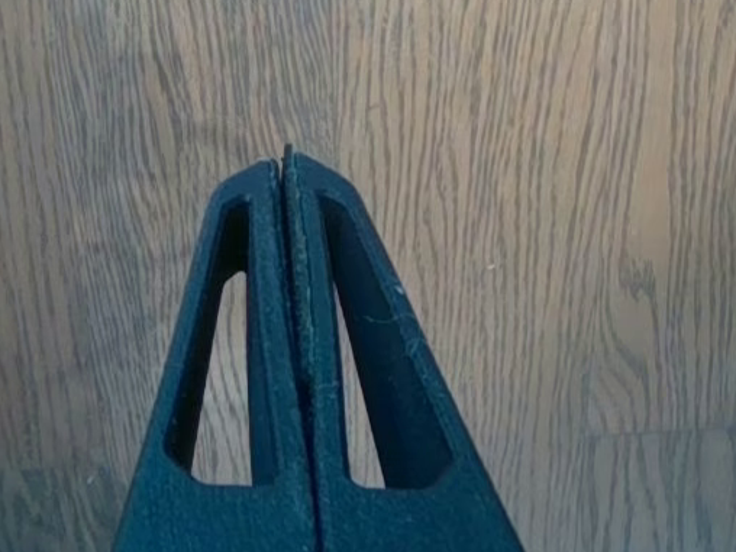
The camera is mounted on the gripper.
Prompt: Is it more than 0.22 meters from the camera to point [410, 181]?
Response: yes

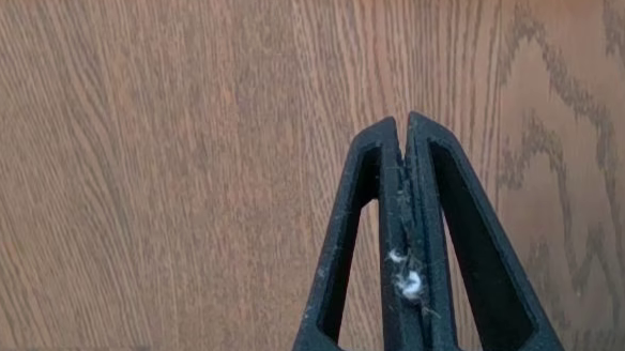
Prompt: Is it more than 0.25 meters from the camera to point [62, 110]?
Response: yes

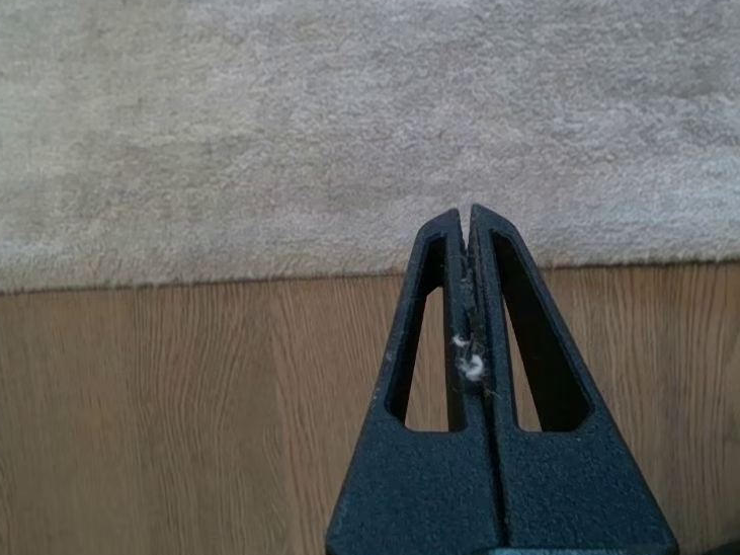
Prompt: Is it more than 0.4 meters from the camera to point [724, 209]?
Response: yes

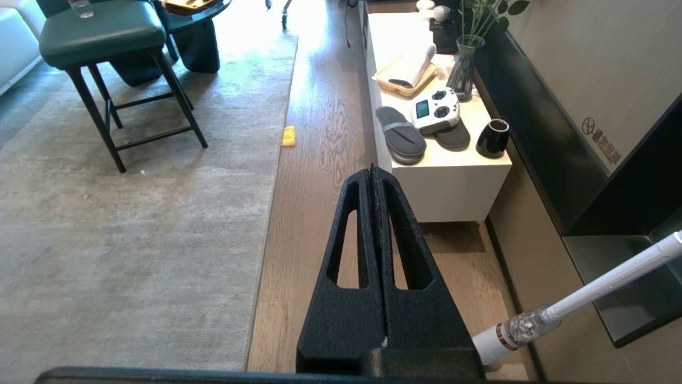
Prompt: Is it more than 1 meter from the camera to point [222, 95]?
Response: yes

